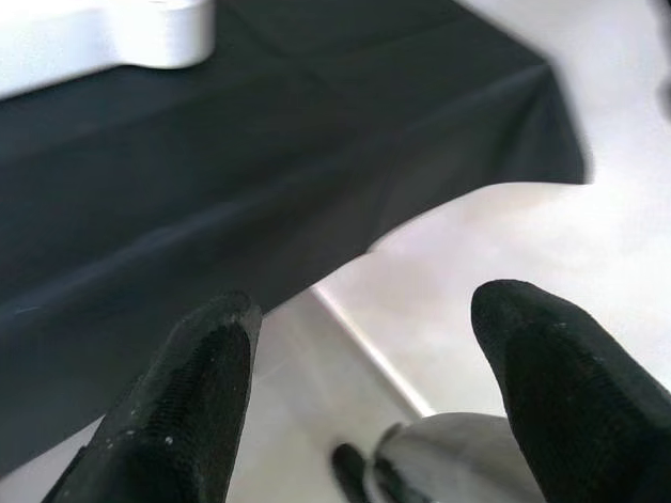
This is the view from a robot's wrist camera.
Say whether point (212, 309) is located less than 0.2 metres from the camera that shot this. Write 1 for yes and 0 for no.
1
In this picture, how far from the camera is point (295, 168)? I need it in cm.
23.7 centimetres
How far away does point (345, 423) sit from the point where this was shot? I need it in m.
0.834 metres
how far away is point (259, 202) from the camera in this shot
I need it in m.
0.226 metres
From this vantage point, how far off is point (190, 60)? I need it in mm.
248 millimetres
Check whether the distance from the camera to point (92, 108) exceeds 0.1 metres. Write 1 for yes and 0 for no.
1
